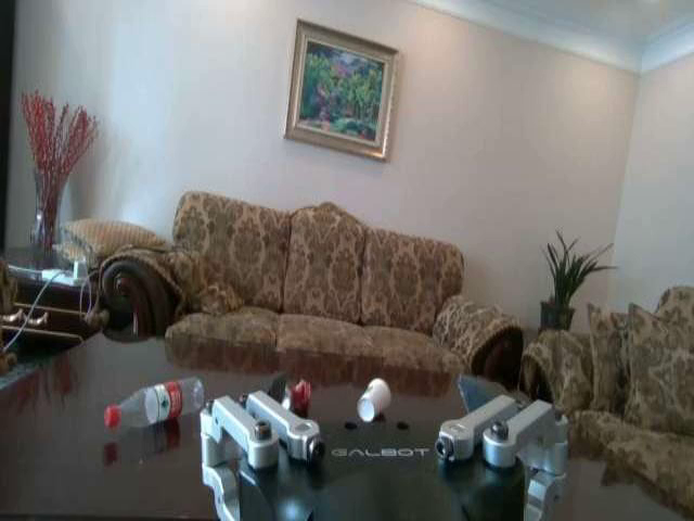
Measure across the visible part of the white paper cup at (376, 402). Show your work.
Real size ≈ 7.9 cm
Edges: (362, 393), (385, 408)
Size in the image = √((385 - 362)² + (408 - 393)²) = 27 px
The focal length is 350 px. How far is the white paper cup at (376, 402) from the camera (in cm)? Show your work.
Distance = focal length · real size / size in the image = 350 · 7.9 / 27 = 102.4 cm
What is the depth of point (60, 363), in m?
1.056
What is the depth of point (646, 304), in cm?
290.5
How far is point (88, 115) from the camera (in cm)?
253.4
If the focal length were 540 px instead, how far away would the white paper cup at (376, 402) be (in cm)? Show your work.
Distance = focal length · real size / size in the image = 540 · 7.9 / 27 = 158.0 cm
